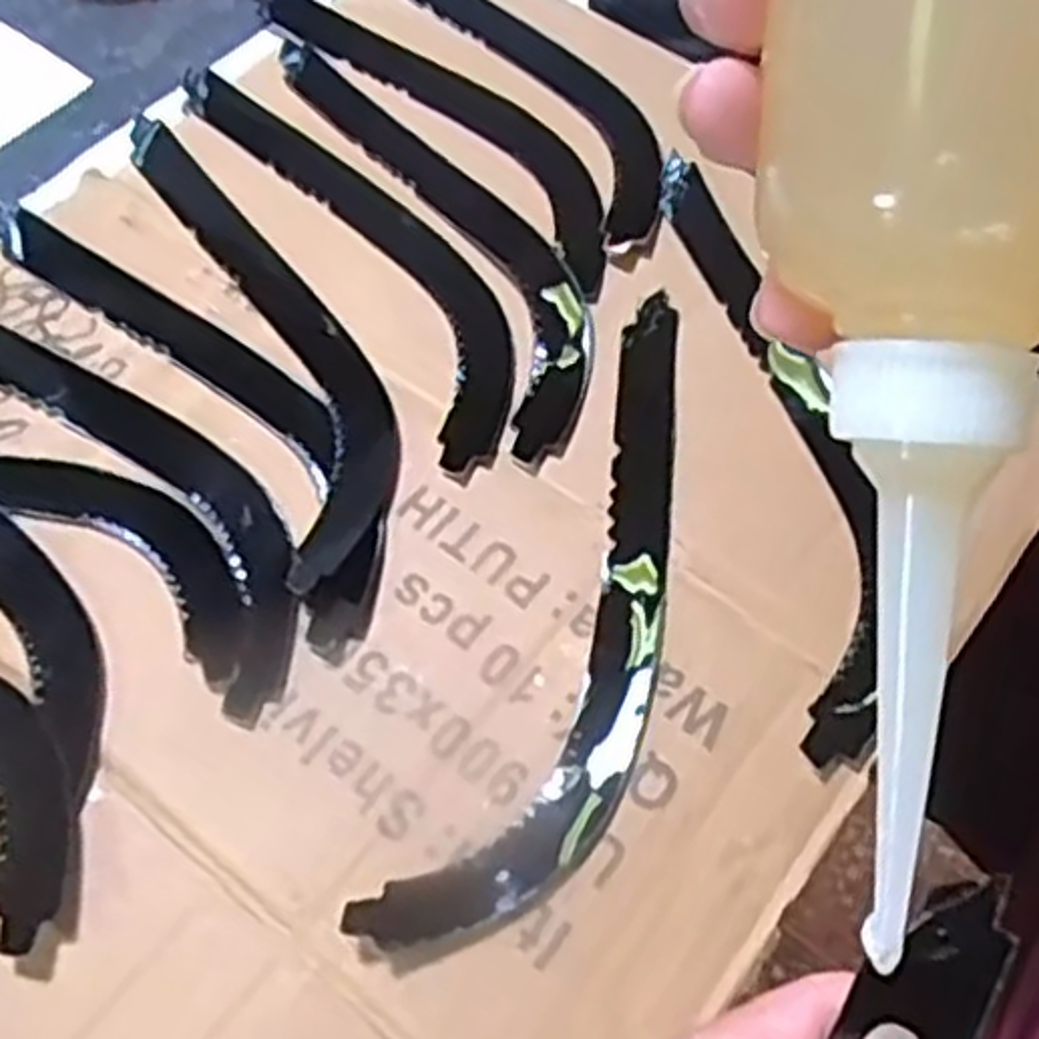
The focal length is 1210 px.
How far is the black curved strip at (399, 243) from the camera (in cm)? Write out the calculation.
Opposite edges: (212, 71), (489, 464)
Actual size ≈ 16.9 cm
Size in pixels = √((489 − 212)² + (464 − 71)²) = 481 px
Distance from the camera = focal length × actual size / size in pixels = 1210 × 16.9 / 481 = 42.5 cm
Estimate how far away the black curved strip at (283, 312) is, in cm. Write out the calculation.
Opposite edges: (149, 120), (325, 582)
Actual size ≈ 16.6 cm
Size in pixels = √((325 − 149)² + (582 − 120)²) = 494 px
Distance from the camera = focal length × actual size / size in pixels = 1210 × 16.6 / 494 = 40.7 cm
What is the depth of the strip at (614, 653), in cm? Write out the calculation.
Opposite edges: (677, 316), (373, 949)
Actual size ≈ 20.1 cm
Size in pixels = √((677 − 373)² + (949 − 316)²) = 702 px
Distance from the camera = focal length × actual size / size in pixels = 1210 × 20.1 / 702 = 34.6 cm
